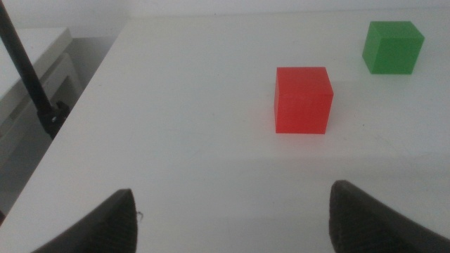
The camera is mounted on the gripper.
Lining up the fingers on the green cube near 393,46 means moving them 20 cm right and 2 cm up.
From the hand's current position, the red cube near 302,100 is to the right.
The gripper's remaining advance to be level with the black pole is 33 cm.
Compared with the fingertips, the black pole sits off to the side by 27 cm left.
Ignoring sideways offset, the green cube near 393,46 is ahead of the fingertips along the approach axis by 28 cm.
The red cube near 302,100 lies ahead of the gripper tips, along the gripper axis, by 18 cm.
